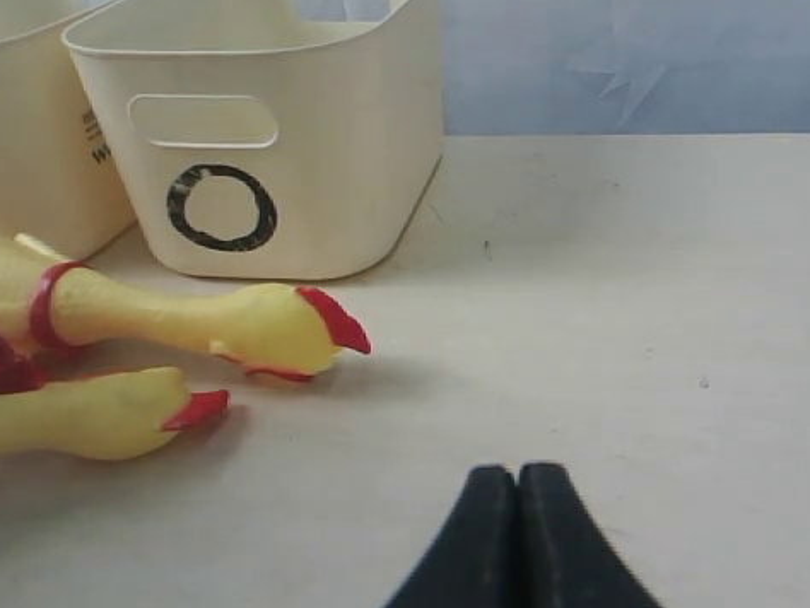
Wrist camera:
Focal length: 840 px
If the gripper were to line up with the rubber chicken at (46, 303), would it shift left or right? left
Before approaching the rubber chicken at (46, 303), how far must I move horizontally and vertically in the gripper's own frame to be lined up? left: 22.5 centimetres, down: 7.3 centimetres
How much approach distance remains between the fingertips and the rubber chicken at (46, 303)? 28.8 centimetres
